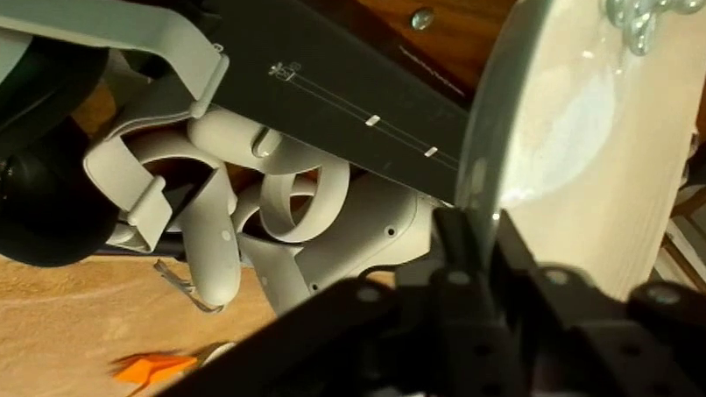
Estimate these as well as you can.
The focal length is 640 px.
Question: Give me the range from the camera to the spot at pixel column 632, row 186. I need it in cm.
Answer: 23.0 centimeters

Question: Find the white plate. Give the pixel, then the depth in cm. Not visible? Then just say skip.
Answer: column 591, row 152, 21.1 centimeters

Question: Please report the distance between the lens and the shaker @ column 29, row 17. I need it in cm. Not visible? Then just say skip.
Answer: skip

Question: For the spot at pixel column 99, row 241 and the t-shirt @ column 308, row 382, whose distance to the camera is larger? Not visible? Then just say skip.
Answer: skip

